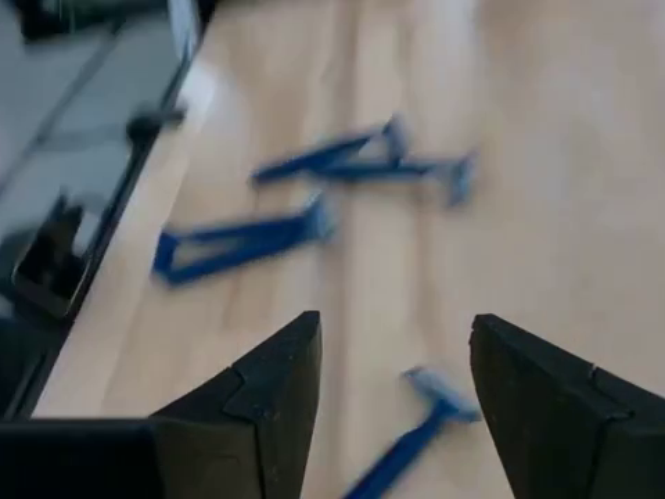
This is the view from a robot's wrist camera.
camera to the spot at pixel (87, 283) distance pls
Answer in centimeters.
Approx. 31.4 cm
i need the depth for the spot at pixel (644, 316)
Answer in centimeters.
Approx. 20.3 cm
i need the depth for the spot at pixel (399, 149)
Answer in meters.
Approx. 0.319 m
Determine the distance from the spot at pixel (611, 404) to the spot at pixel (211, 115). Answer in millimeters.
Approx. 407 mm
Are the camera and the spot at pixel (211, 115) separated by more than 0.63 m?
Nope
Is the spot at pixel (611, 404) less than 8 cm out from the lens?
Yep
